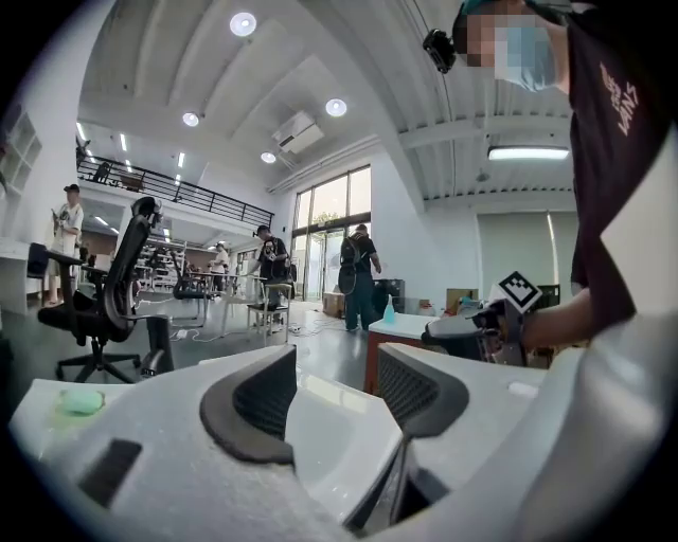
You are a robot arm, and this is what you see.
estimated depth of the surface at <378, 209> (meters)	3.95
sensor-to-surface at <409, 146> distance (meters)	1.63
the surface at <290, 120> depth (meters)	3.57
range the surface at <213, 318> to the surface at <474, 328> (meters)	3.13
